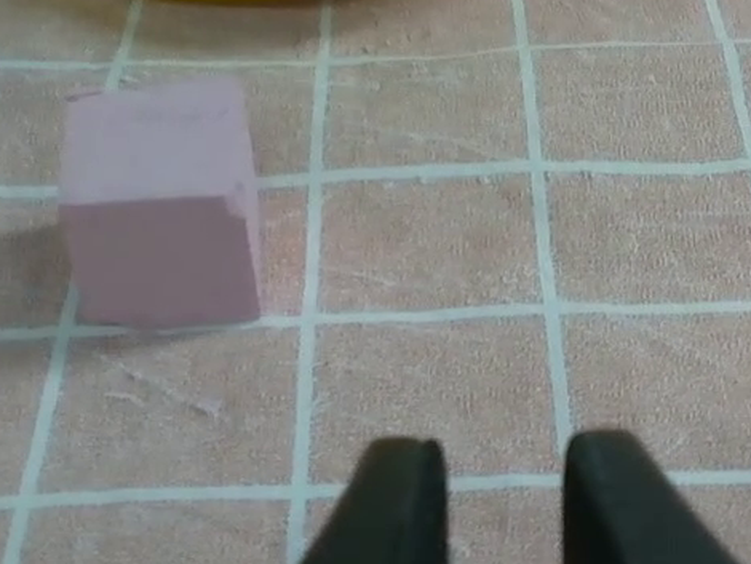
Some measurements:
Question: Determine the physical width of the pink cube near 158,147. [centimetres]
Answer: 3.6 centimetres

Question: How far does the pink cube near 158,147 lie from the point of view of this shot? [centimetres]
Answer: 27.4 centimetres

